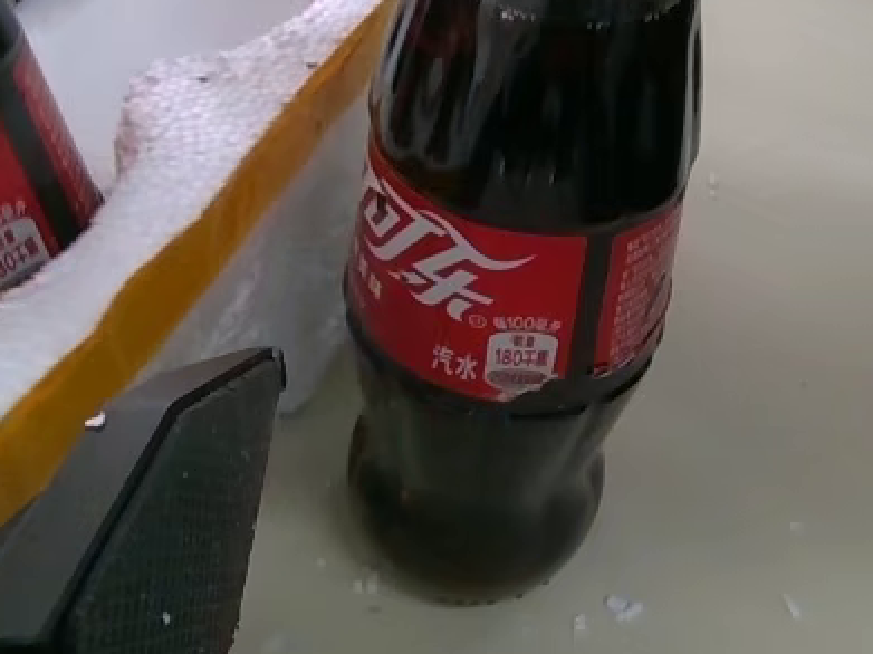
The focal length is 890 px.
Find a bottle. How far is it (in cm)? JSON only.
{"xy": [536, 79], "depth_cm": 11.3}
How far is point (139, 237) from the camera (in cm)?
12.2
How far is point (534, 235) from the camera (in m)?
0.122
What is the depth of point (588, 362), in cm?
13.9
